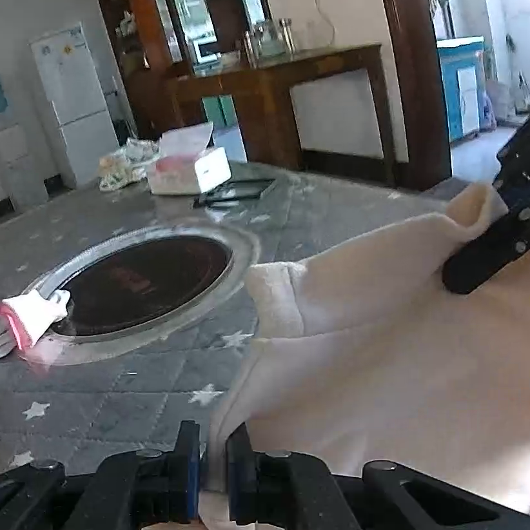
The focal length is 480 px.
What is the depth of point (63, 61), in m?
3.517
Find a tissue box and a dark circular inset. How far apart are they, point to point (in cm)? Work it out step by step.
Tissue box: pixel (171, 176), depth ≈ 78.1 cm
Dark circular inset: pixel (146, 280), depth ≈ 56.2 cm
Difference across the image ≈ 19.4 cm
Depth difference = 78.1 - 56.2 = 21.9 cm
Straight-line distance = √(difference across the image² + depth difference²) = √(19.4² + 21.9²) = 29.3 cm
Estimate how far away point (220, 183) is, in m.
0.794
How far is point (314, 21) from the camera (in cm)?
219.3
